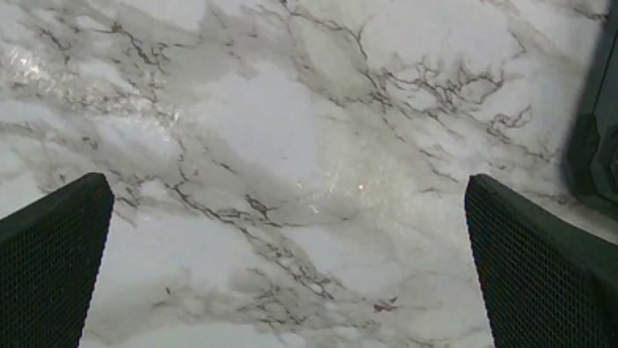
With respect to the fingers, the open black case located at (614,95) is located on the right.
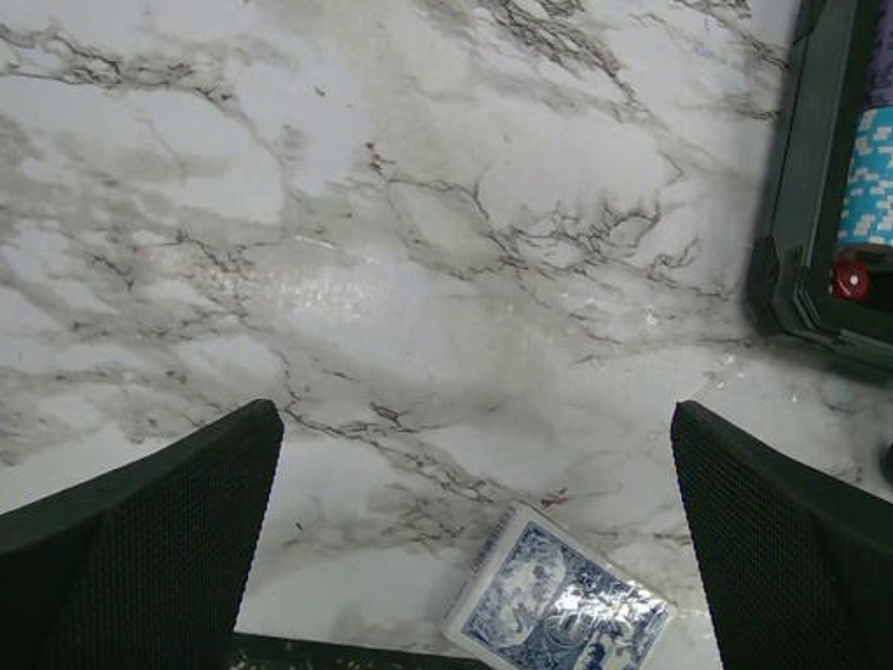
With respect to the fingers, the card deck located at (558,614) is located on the right.
